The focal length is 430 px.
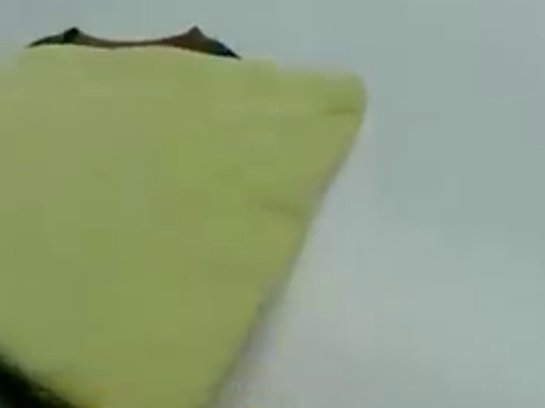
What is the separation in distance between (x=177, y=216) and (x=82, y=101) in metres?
0.124

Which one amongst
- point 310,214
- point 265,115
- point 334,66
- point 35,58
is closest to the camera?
point 310,214

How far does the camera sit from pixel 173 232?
0.184 m

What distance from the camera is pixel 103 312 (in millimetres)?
164

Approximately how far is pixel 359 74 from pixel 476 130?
2.83 inches

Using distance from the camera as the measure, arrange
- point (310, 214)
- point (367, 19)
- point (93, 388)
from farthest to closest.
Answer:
point (367, 19) > point (310, 214) > point (93, 388)

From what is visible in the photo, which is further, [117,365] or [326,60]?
[326,60]

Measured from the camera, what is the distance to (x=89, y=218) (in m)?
0.196

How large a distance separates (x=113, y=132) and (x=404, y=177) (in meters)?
0.156

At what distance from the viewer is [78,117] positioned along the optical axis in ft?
0.800

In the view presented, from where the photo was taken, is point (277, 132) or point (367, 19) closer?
point (277, 132)

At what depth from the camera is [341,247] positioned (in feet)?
0.570

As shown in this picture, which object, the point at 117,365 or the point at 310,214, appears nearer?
the point at 117,365

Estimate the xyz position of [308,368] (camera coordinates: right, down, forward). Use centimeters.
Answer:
(1.5, 5.7, 14.6)

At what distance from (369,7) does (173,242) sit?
21.3cm

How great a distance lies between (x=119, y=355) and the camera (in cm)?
15.1

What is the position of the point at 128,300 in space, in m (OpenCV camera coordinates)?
(-0.058, 0.039, 0.166)

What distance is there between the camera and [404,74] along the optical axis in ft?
0.755

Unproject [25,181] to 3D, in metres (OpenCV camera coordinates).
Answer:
(-0.139, -0.014, 0.218)

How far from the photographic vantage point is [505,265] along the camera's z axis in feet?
0.519

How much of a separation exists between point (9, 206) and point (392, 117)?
211 mm

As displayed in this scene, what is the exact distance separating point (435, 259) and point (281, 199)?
0.069 metres

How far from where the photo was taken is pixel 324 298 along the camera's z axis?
0.161 metres
